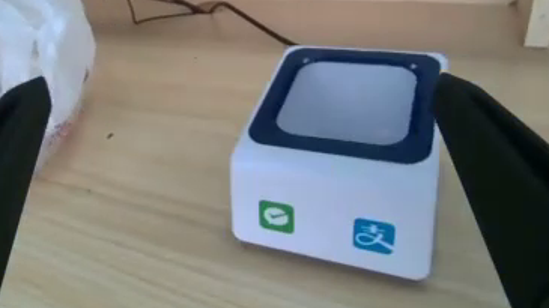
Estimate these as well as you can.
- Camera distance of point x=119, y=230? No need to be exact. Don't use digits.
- Twenty-nine centimetres.
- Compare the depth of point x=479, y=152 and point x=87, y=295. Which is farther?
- Point x=87, y=295.
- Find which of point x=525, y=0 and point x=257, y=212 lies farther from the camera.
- Point x=525, y=0.
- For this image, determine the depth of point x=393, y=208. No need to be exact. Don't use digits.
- Twenty-three centimetres.
